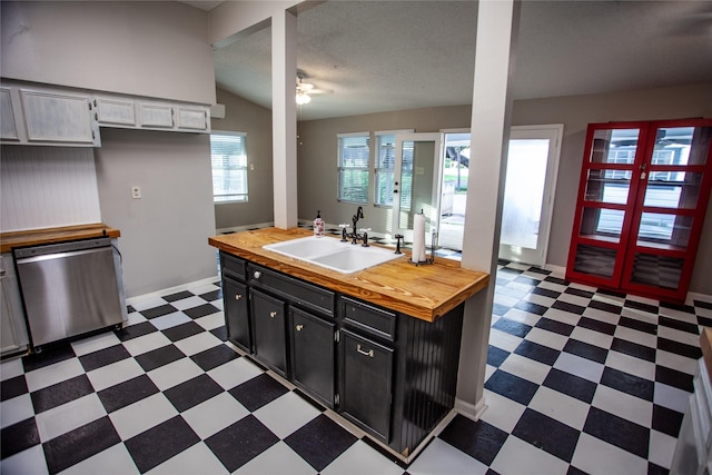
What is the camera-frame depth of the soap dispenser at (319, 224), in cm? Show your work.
Opposite edges: (318, 210), (318, 236)
Physical size across the view: about 20.1 cm
Size in the image = 236 - 210 = 26 px
Focal length: about 340 px
Distance = focal length * physical size / size in the image = 340 * 20.1 / 26 = 262.8 cm
